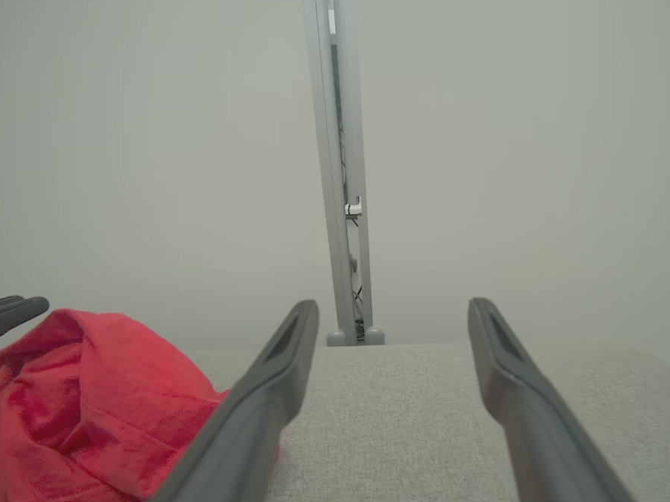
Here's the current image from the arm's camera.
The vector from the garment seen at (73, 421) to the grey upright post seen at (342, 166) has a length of twenty-one inches.
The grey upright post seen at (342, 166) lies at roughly twenty-six inches from the camera.
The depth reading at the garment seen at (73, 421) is nine inches.
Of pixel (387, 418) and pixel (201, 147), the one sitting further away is pixel (201, 147).
